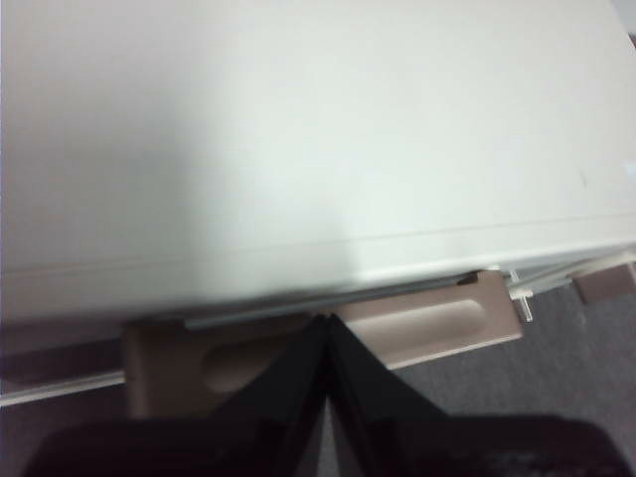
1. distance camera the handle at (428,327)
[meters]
Looking through the camera, the handle at (428,327) is about 0.152 meters away.
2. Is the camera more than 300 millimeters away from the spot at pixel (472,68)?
No
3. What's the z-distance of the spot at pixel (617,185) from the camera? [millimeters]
The range from the camera to the spot at pixel (617,185) is 189 millimeters.
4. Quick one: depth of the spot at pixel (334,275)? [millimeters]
The spot at pixel (334,275) lies at roughly 131 millimeters from the camera.
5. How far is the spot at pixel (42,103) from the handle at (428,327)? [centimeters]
In the real scene, the spot at pixel (42,103) and the handle at (428,327) are separated by 13.0 centimeters, point to point.
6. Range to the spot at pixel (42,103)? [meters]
The distance between the lens and the spot at pixel (42,103) is 0.116 meters.
